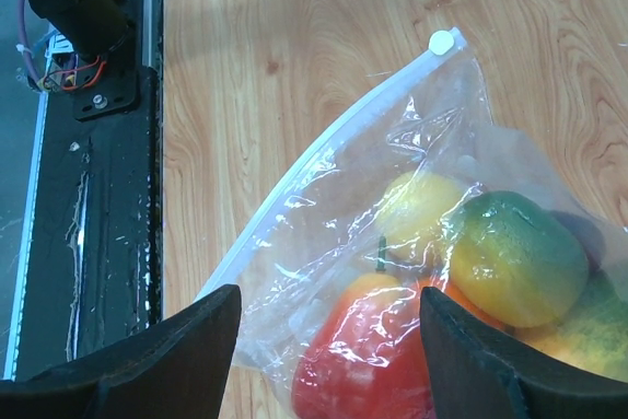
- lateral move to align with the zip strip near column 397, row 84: 3.8 centimeters right
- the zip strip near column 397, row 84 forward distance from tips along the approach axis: 16.7 centimeters
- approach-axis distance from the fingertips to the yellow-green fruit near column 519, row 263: 3.7 centimeters
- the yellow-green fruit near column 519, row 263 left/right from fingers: 8.6 centimeters right
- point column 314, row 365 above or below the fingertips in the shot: below
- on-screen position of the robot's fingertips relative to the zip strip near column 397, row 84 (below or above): below
